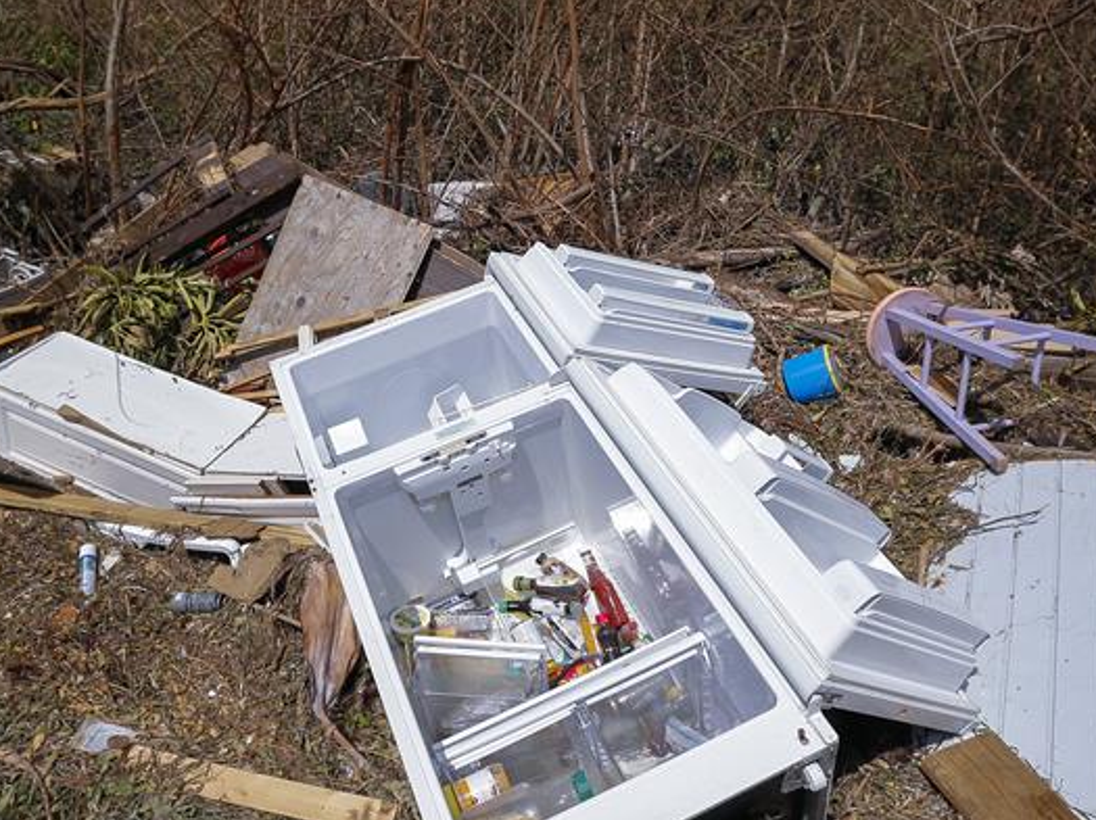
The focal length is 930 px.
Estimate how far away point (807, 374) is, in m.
3.898
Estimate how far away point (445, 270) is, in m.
4.887
